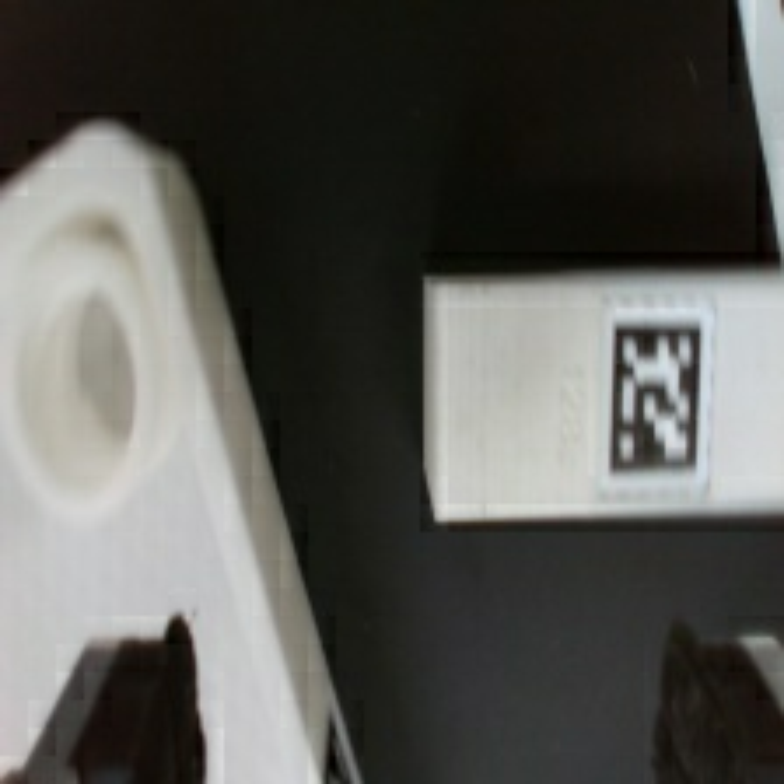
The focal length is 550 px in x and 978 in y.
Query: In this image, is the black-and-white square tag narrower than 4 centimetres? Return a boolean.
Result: true
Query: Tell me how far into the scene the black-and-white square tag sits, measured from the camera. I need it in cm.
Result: Roughly 12.3 centimetres.
